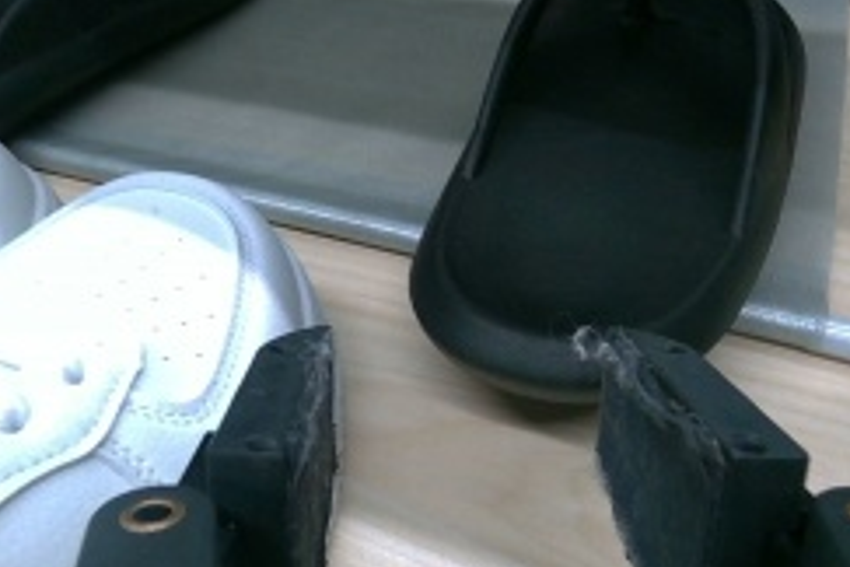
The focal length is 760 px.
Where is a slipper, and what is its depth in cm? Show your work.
Pixel: (606, 211)
Opposite edges: (479, 113), (771, 233)
Apparent size = sqrt((771 - 479)**2 + (233 - 113)**2) = 316 px
Actual size ~ 9.2 cm
Depth = focal length * actual size / apparent size = 760 * 9.2 / 316 = 22.1 cm
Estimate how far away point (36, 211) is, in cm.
22.5
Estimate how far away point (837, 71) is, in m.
0.320
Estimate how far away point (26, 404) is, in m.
0.131
